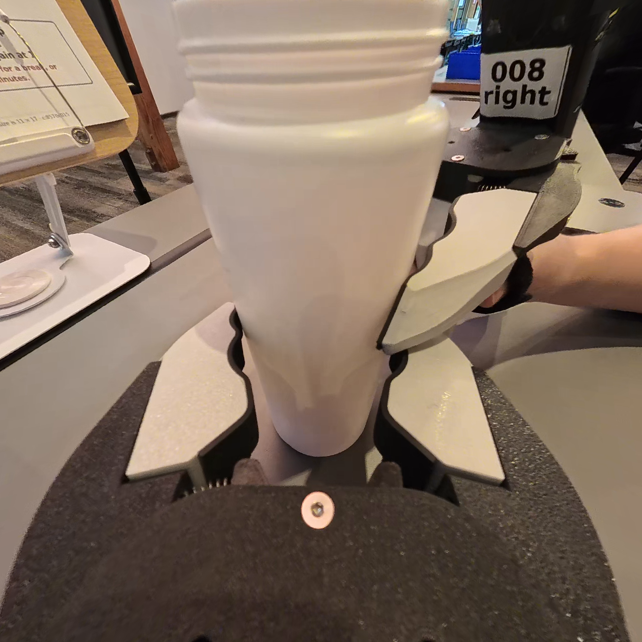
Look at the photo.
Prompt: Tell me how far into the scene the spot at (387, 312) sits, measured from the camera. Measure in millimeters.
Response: 93mm

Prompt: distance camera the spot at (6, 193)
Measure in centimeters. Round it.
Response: 229cm

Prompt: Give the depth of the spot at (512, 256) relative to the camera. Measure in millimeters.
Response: 93mm

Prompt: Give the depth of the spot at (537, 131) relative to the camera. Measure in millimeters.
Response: 139mm

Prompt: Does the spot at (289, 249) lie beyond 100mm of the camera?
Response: no

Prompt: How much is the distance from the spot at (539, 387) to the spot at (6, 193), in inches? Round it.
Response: 146in

